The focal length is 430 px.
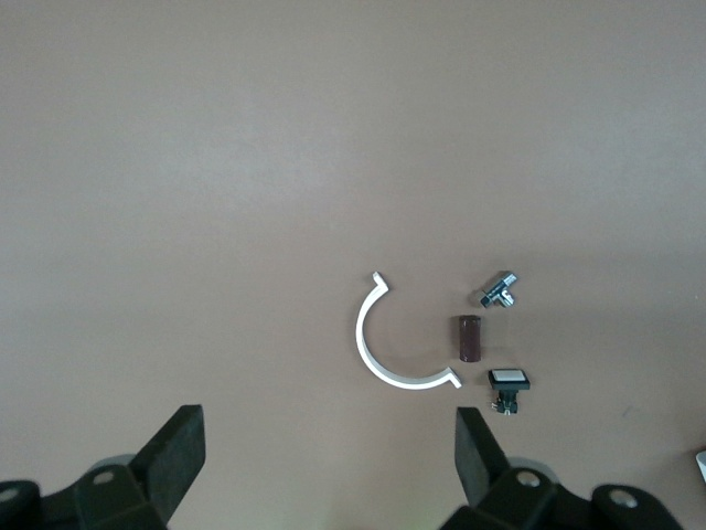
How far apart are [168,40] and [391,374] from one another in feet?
1.845

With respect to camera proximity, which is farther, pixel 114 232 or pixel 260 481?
pixel 260 481

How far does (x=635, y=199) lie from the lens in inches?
22.16

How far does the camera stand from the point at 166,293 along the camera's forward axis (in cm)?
64.3

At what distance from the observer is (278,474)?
675 mm

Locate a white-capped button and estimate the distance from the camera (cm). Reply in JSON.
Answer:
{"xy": [509, 382], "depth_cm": 59.0}

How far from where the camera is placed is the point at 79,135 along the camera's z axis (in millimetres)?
615

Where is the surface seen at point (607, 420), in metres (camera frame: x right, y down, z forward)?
(0.364, 0.218, 0.615)

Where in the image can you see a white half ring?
(372, 362)

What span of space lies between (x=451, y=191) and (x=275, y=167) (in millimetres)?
247

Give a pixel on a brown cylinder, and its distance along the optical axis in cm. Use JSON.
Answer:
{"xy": [470, 339], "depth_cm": 59.1}

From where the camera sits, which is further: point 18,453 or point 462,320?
point 18,453

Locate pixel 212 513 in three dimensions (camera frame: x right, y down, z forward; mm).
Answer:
(-237, 402, 698)

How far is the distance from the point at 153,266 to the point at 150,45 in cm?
31.0

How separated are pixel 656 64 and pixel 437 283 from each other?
1.279ft

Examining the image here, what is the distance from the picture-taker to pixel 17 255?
2.146ft

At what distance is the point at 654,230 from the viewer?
22.32 inches

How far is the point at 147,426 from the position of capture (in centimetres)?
68.3

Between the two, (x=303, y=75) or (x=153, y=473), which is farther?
(x=303, y=75)

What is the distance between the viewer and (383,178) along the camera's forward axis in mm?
588
